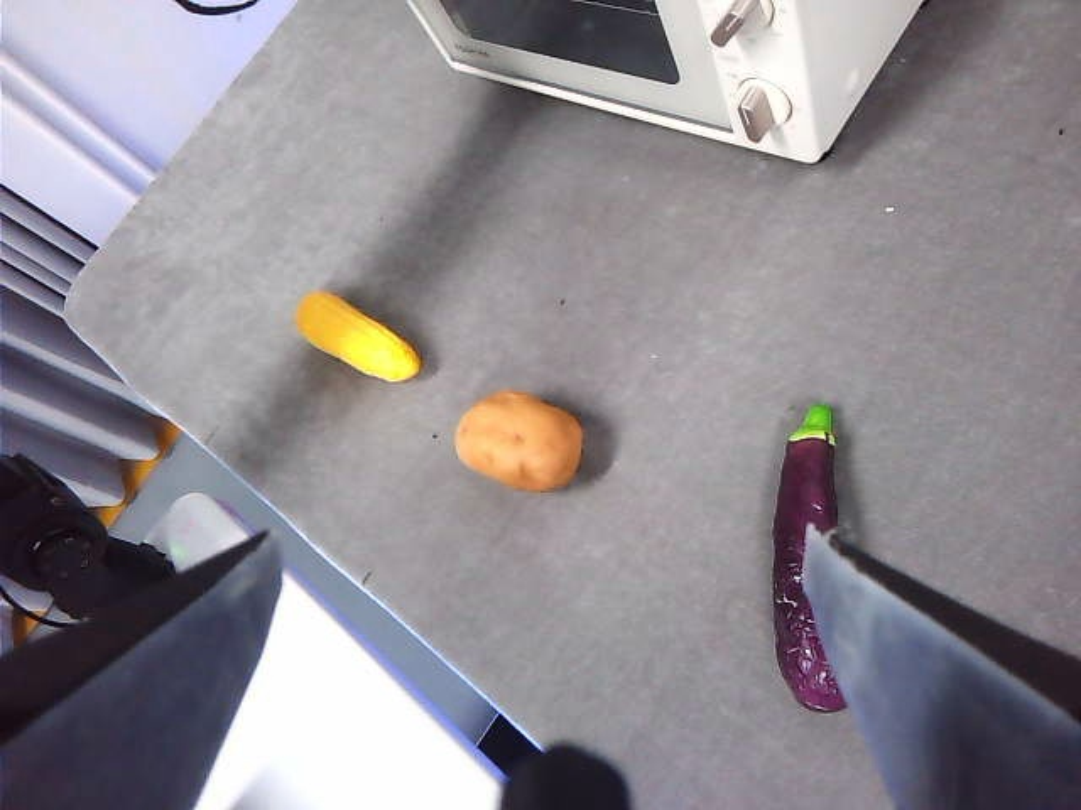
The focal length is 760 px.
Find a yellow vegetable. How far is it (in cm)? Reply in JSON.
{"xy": [357, 334], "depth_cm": 59.1}
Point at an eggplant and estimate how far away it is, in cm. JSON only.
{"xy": [791, 588], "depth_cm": 40.0}
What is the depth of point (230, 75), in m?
1.45
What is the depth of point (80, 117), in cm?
128.0
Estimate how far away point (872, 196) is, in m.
0.51
